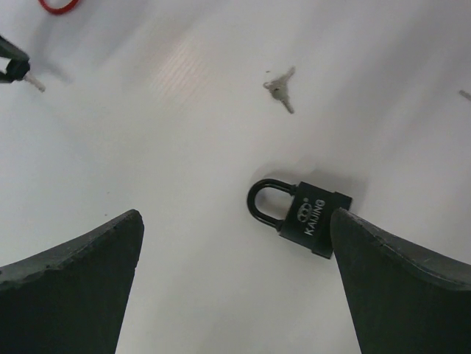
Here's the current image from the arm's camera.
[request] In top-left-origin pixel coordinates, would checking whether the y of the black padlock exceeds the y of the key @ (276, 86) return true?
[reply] yes
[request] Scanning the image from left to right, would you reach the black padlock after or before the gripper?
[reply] after
